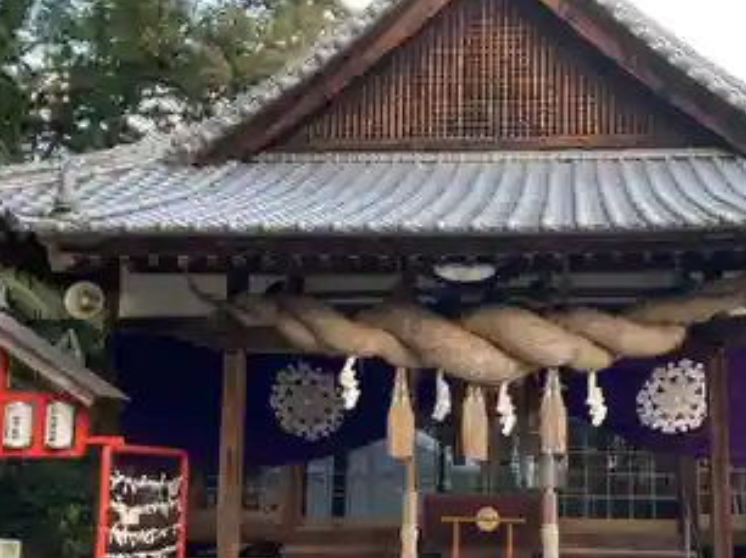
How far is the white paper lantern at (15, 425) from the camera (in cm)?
764.5
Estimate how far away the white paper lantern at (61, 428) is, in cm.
768.8
